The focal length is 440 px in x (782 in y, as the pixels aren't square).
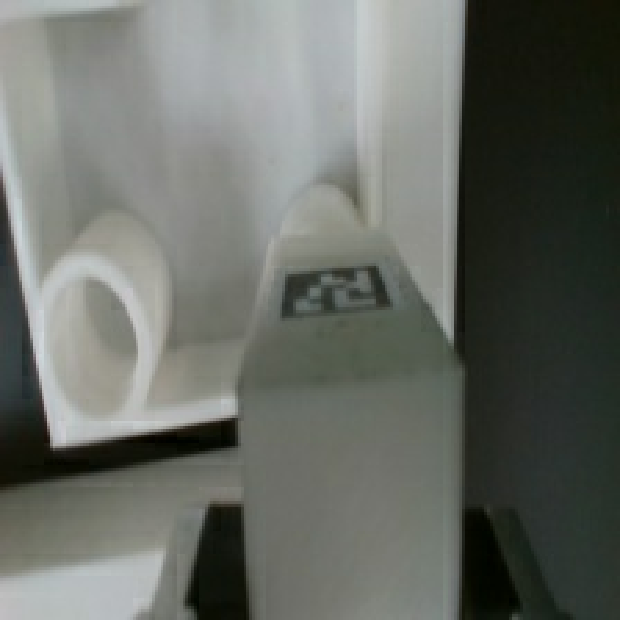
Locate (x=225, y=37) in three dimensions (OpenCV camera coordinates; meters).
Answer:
(-0.028, -0.047, 0.136)

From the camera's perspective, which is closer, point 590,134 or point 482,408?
point 590,134

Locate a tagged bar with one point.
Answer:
[339, 416]

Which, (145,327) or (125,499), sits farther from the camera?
(125,499)

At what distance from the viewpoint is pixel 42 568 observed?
0.462 feet

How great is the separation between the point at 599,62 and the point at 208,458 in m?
0.154

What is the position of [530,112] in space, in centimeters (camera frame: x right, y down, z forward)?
(7.3, -3.7, 14.8)

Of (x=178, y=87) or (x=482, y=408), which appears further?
(x=482, y=408)

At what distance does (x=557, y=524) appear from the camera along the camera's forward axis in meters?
0.187

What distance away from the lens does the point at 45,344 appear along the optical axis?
128mm

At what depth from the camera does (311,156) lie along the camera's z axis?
145mm

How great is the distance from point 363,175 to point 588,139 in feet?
0.270

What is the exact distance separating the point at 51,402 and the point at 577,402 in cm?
18.9

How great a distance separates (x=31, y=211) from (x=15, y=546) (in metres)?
0.066

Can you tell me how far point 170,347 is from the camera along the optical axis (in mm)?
157

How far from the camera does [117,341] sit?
0.155m

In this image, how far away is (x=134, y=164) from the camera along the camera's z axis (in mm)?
142

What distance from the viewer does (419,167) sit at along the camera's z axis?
0.121m
